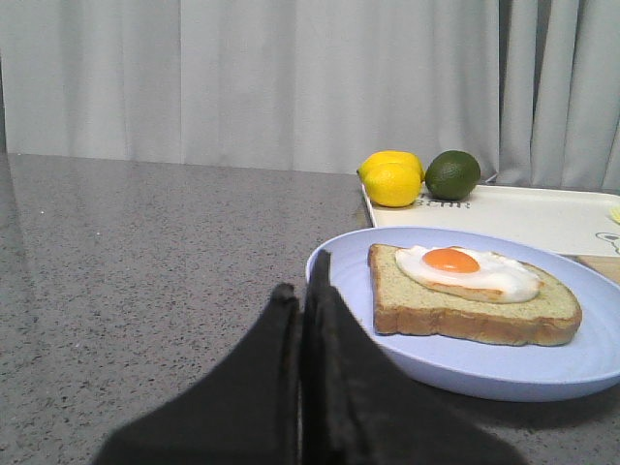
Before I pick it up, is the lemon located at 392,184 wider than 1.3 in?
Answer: yep
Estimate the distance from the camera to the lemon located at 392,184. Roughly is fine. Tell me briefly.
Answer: 23 in from the camera.
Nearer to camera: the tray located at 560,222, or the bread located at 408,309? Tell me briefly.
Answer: The bread, by the look of it.
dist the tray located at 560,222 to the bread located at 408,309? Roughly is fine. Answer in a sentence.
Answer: I get 15 in.
